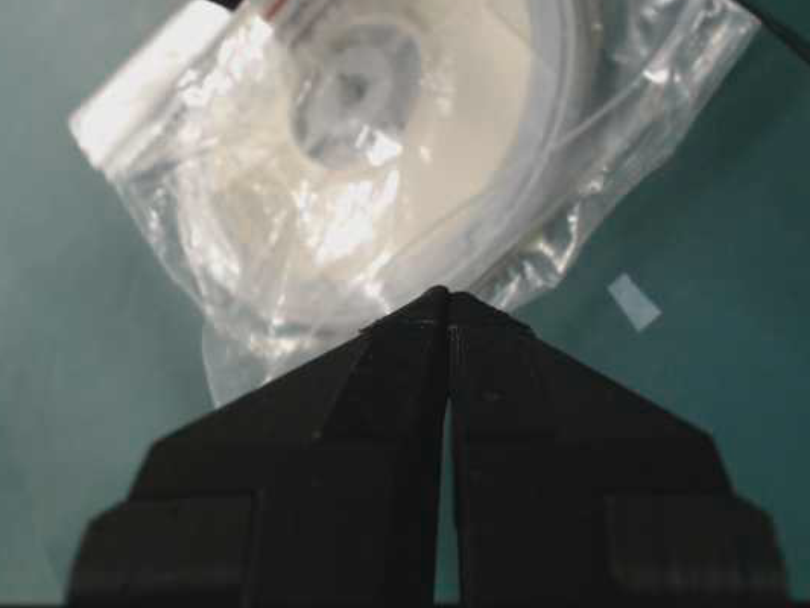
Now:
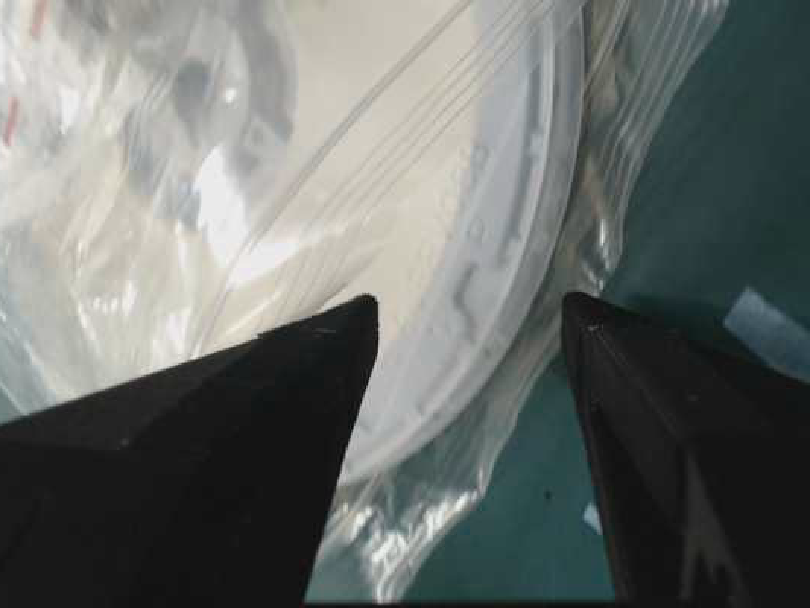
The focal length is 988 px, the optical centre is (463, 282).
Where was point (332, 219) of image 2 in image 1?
[411, 182]
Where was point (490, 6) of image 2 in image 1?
[539, 96]
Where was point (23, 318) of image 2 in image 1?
[177, 195]
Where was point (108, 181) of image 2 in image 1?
[275, 127]
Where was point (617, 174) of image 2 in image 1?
[576, 197]
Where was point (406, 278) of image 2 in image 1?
[444, 224]
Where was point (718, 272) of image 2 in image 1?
[609, 257]
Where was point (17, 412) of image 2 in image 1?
[143, 255]
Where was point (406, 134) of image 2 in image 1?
[471, 148]
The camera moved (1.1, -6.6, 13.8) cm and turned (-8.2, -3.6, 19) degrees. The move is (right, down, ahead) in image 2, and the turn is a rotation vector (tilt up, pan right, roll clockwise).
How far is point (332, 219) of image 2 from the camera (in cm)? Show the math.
Match in image 1: (411, 182)
Lens distortion: small
With the camera's turn undone = (411, 182) rotated by (8.2, 3.6, -19) degrees = (418, 52)
Parallax in y = 52 - 219 = -167 px
Pixels from centre = 52 - 282 = -230 px
Depth = (focal length · move down - pixels from centre · move ahead) / parallax = (988 · (-6.6) - (-230) · 13.8) / (-167) = (-6520.8 - (-3174)) / (-167) = -3346.8 / (-167) = 20.0 cm
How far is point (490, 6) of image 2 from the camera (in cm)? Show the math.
Match in image 1: (539, 96)
Lens distortion: small
With the camera's turn undone = (539, 96) rotated by (8.2, 3.6, -19) degrees = (513, -80)
Parallax in y = -80 - 6 = -86 px
Pixels from centre = -80 - 282 = -362 px
Depth = (focal length · move down - pixels from centre · move ahead) / parallax = (988 · (-6.6) - (-362) · 13.8) / (-86) = (-6520.8 - (-4995.6)) / (-86) = -1525.2 / (-86) = 17.7 cm
